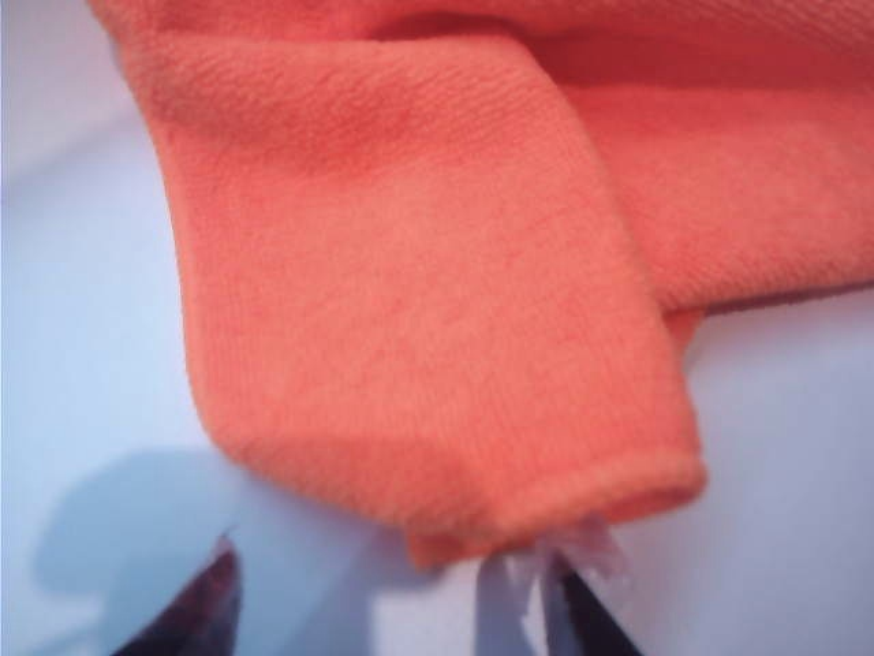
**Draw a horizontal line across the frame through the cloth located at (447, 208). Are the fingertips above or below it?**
Below

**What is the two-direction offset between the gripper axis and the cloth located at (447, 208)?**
Right by 0.8 cm, up by 3.5 cm

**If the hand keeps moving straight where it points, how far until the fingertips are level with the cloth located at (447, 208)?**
Roughly 7.2 cm

